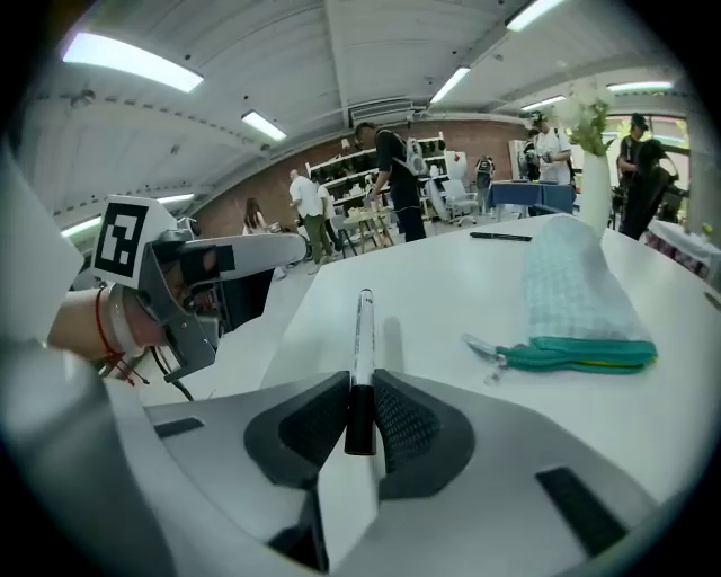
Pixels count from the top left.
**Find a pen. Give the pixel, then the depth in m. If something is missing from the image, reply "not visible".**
(362, 327), 0.132m

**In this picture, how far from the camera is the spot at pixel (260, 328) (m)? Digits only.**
1.817

